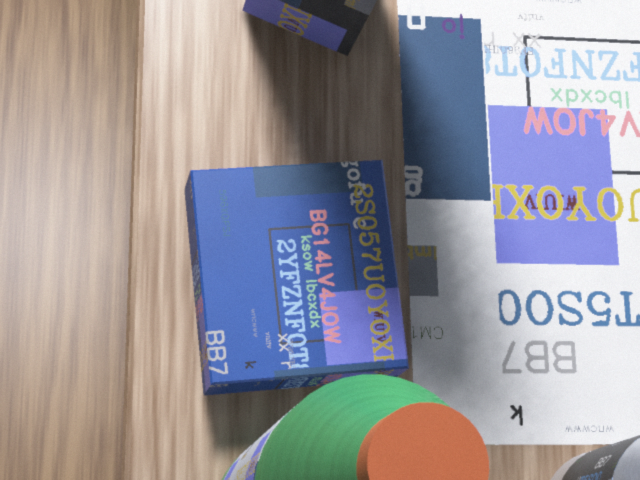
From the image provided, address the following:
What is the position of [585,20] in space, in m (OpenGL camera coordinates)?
(0.110, 0.091, -0.609)

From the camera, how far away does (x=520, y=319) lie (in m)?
0.571

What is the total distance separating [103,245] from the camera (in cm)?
128.6

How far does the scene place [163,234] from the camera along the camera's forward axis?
0.555 metres

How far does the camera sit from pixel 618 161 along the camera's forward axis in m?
0.596

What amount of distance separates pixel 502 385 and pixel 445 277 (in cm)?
4.7

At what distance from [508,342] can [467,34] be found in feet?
0.419

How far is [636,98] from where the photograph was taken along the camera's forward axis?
60.4 centimetres

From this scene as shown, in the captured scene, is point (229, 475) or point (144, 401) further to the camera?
point (144, 401)

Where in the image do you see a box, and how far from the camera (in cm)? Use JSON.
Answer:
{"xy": [293, 275], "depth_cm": 53.2}

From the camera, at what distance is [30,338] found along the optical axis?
4.116 feet

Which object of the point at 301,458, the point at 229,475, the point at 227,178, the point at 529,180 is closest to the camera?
the point at 301,458

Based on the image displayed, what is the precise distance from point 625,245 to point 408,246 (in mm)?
89

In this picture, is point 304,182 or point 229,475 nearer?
point 229,475

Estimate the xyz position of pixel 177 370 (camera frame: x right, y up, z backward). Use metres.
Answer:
(-0.053, -0.048, -0.543)

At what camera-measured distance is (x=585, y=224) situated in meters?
0.586

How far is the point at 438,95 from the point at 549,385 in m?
0.123

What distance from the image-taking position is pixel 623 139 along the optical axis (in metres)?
0.599
